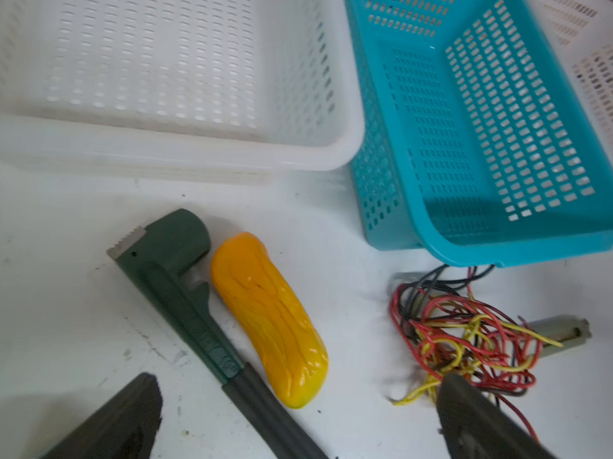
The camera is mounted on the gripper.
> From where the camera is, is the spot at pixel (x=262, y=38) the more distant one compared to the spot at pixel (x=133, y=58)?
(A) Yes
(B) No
A
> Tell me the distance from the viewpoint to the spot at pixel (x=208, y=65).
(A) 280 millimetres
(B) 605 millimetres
A
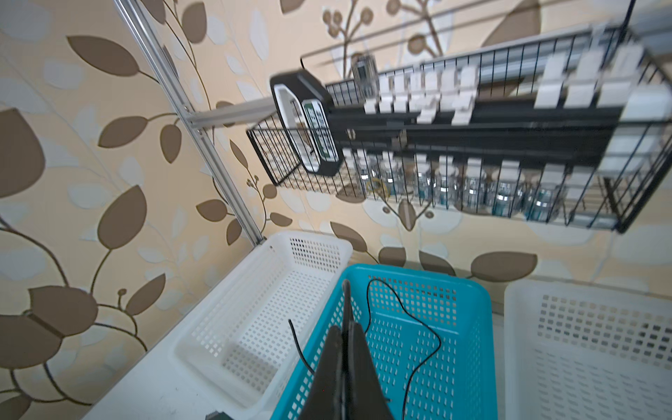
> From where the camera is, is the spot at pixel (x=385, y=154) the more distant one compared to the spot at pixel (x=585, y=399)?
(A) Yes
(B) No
B
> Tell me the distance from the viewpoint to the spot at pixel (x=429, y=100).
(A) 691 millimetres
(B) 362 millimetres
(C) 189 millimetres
C
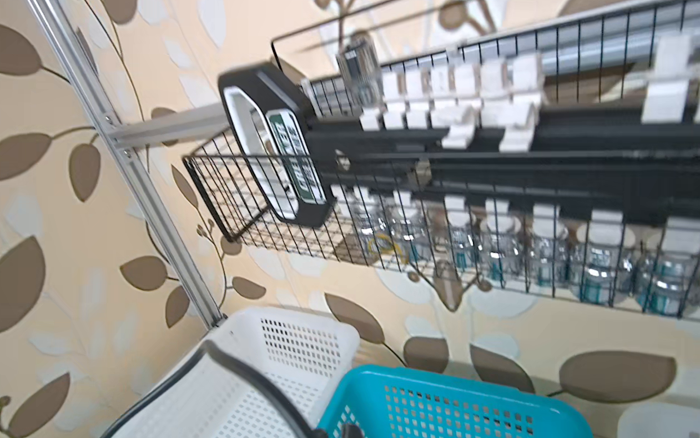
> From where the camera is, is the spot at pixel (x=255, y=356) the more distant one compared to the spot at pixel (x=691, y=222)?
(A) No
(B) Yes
B
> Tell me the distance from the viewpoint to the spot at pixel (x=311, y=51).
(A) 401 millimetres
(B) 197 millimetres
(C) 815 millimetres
A
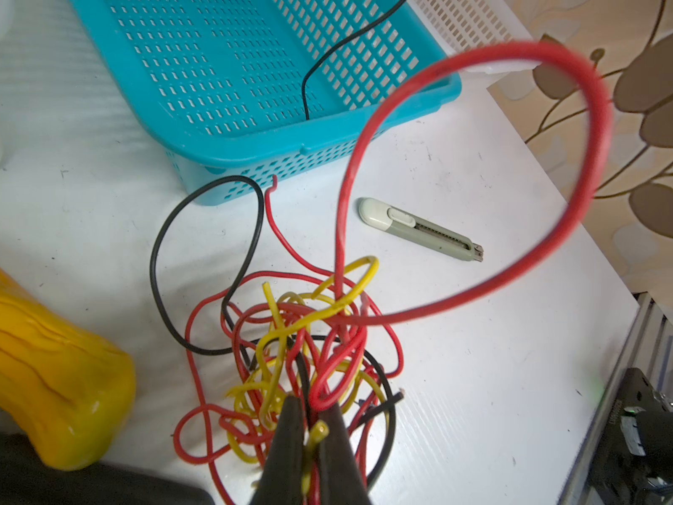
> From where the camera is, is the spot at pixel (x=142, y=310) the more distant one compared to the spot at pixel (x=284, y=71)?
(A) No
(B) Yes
A
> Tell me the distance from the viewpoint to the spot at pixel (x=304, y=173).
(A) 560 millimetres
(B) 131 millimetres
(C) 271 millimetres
C
